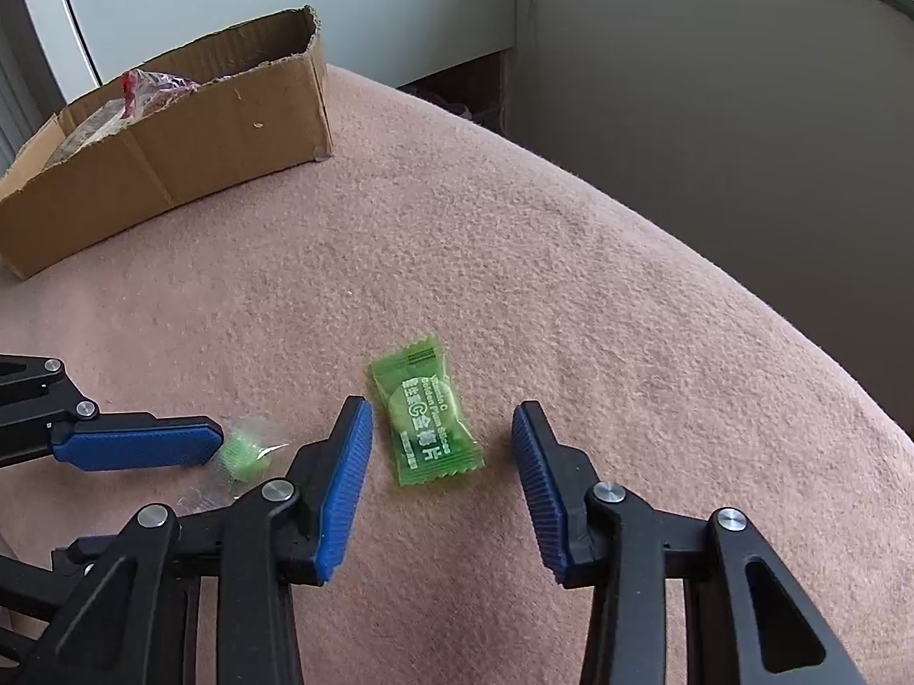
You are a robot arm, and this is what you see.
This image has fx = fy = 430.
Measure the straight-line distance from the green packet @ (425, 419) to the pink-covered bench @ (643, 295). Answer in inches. 3.8 inches
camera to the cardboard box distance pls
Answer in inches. 7.1 inches
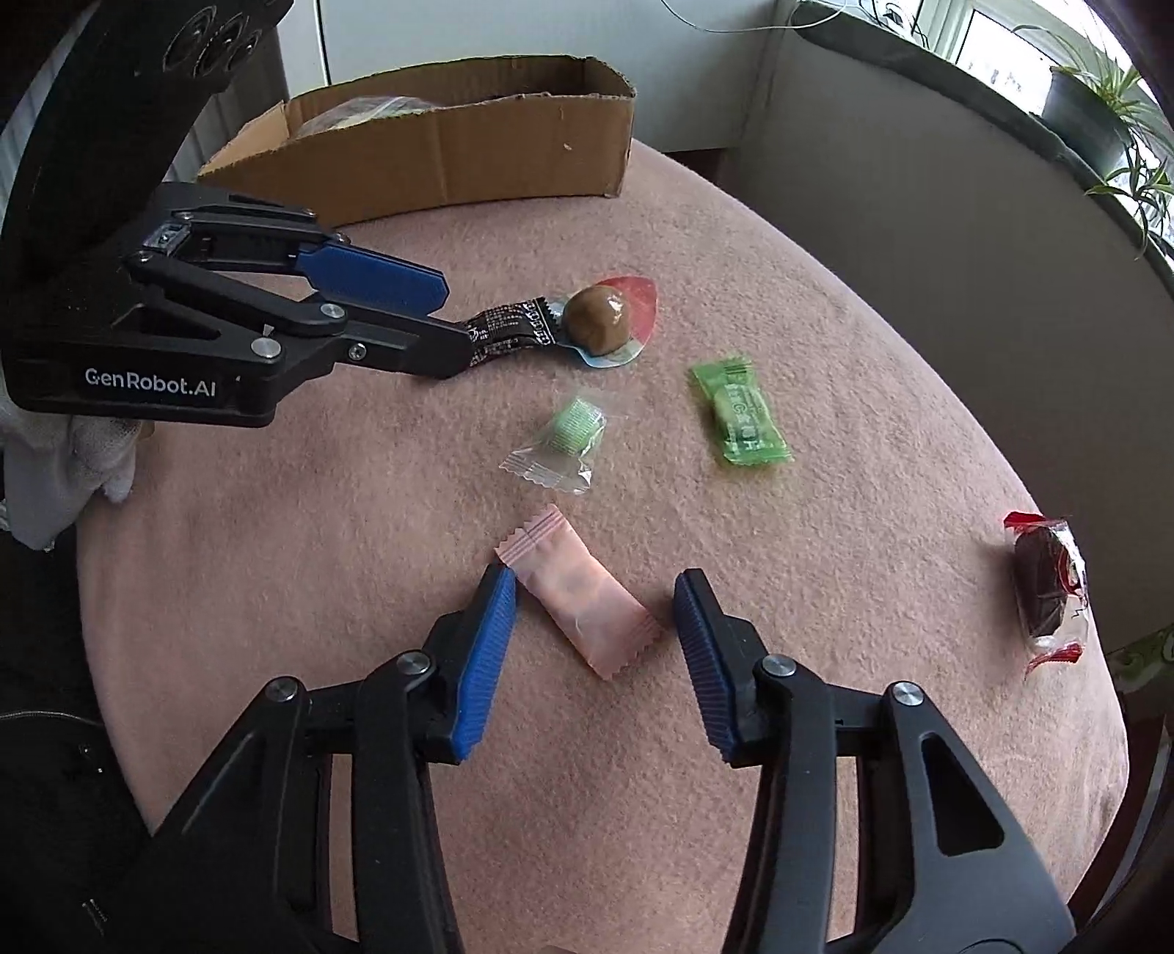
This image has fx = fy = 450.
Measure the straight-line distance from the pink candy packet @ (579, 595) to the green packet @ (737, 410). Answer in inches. 3.4 inches
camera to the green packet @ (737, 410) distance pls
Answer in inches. 6.1 inches
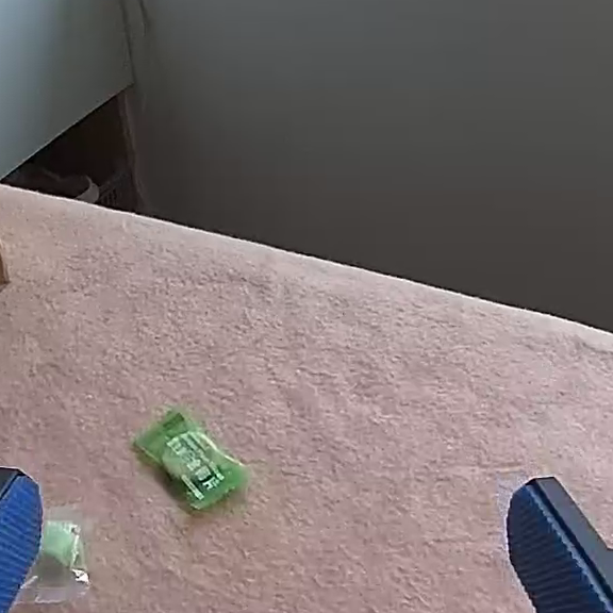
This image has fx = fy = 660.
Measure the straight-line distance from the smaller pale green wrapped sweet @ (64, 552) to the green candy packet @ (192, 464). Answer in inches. 2.3 inches
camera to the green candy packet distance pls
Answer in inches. 9.5 inches
